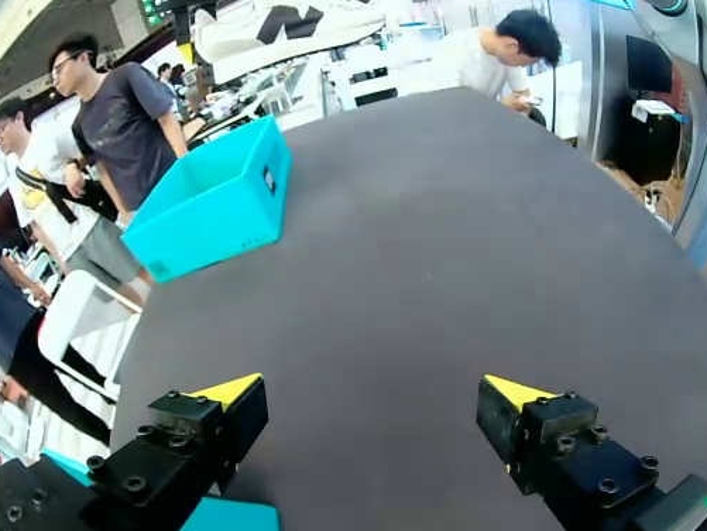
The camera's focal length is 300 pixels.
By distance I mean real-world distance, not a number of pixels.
- how far apart the point at 249,175 and the point at 411,17
- Close to 581.9 centimetres.
- Report the depth value at the point at 604,338.
- I'd estimate 23.7 centimetres.
- What depth does the camera see the point at 407,496 at?
- It's about 20.6 centimetres away.
- Which is the more distant of the point at 126,269 and the point at 570,215?
- The point at 126,269, by depth.
- Can you measure the point at 570,215 to the point at 232,140?
- About 78.6 centimetres, straight-line.
- Tell me how far into the scene the point at 249,175 sits, measured from the camera.
- Approximately 44.0 centimetres.
